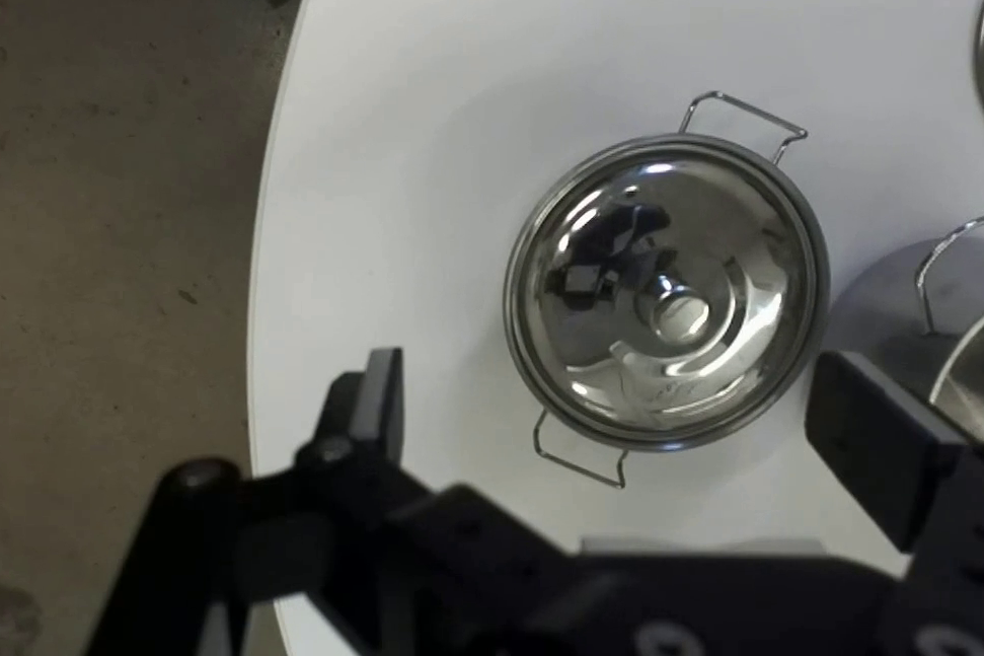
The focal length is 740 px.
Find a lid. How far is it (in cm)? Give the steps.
Position in the image: (584, 342)
Edges: (504, 293), (828, 293)
Size in pixels = 828 - 504 = 324 px
Real size ≈ 9.5 cm
Depth = focal length · real size / size in pixels = 740 · 9.5 / 324 = 21.7 cm
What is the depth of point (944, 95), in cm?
25.4
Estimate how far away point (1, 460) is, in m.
1.11
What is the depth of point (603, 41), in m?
0.26
